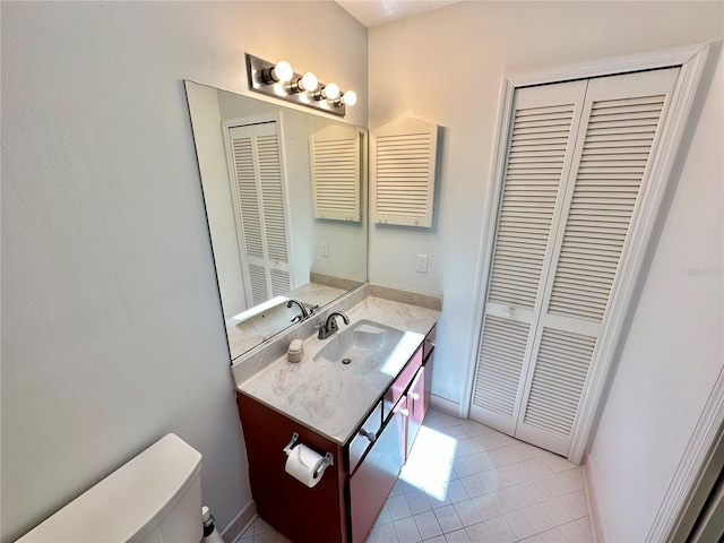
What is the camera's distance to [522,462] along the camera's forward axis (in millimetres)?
1765

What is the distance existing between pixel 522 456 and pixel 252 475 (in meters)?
1.55

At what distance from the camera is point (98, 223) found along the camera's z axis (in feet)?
2.50

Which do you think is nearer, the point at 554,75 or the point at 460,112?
the point at 554,75

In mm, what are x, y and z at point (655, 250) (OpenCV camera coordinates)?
(1265, -90, 1278)

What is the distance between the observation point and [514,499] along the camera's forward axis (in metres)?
1.57

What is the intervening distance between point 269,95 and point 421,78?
0.85 m

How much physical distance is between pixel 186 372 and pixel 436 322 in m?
1.32

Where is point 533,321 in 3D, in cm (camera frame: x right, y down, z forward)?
(94, 28, 163)

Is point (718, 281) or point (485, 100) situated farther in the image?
point (485, 100)

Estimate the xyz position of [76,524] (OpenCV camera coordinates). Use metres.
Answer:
(-0.72, 0.64, 0.75)

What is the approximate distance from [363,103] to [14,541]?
2.11 m

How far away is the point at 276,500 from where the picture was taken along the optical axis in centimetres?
130

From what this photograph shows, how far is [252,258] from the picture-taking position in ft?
4.15

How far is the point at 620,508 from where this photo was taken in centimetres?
123

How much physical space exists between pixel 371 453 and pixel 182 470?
0.67 m

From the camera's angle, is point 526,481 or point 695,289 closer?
point 695,289

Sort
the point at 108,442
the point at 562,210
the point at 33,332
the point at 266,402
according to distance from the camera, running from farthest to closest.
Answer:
the point at 562,210
the point at 266,402
the point at 108,442
the point at 33,332

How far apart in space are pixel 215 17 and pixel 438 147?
1.12m

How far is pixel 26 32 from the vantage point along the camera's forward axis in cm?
61

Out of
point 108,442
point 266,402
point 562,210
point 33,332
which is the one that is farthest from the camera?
point 562,210

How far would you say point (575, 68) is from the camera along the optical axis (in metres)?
1.25

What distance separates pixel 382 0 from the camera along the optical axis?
1.39m
